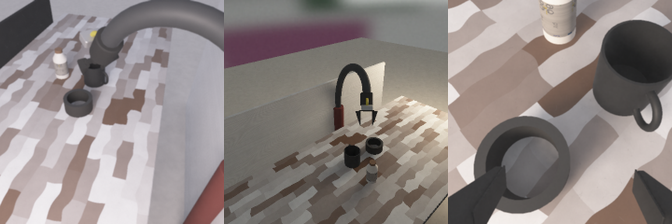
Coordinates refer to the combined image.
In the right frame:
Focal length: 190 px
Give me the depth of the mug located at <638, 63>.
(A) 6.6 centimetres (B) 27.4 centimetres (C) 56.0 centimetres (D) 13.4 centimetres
(B) 27.4 centimetres
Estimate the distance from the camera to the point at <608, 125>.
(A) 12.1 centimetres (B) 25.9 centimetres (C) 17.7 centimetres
(B) 25.9 centimetres
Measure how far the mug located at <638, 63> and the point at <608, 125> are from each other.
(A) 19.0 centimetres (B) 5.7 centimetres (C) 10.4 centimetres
(C) 10.4 centimetres
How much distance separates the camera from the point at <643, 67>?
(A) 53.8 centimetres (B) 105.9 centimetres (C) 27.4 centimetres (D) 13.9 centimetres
(C) 27.4 centimetres
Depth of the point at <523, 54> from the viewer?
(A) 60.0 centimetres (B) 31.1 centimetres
(B) 31.1 centimetres
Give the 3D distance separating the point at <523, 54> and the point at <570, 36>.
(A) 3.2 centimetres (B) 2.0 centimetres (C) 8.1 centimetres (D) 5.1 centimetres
(C) 8.1 centimetres
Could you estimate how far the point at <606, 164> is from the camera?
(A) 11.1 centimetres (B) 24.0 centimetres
(B) 24.0 centimetres
